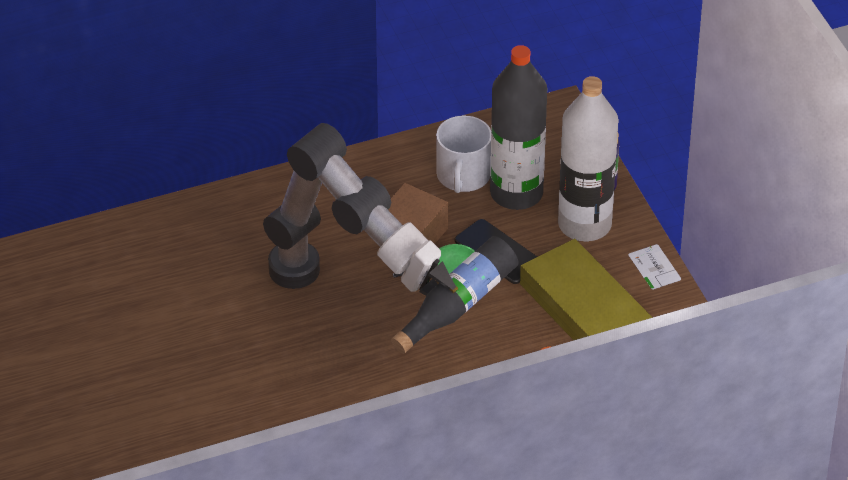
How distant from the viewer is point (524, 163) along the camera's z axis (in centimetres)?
481.5

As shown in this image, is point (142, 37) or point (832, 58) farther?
point (142, 37)

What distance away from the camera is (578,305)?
4681 mm

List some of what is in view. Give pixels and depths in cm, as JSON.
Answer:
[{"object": "mug", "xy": [463, 153], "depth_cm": 485.8}, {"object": "bottle", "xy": [467, 293], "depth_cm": 450.6}]

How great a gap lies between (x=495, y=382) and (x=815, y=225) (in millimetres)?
1019

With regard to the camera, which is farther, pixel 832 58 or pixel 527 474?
pixel 832 58

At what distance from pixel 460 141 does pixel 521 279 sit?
1.032 ft

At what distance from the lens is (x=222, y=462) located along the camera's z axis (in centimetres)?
393.6

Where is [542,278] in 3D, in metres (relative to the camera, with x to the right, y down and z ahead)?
(0.188, 0.061, 4.721)

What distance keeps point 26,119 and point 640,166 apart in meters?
1.294

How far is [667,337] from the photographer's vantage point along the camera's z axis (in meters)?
4.100

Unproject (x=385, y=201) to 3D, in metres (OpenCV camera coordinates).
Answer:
(-0.059, -0.059, 4.546)

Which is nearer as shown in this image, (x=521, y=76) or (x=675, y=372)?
(x=675, y=372)

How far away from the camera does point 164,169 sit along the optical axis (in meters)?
6.142

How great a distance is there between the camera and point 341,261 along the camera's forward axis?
4811mm

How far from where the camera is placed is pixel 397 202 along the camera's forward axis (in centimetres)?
481.4

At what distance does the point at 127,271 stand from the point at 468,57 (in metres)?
1.848

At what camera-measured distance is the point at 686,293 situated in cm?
476.1
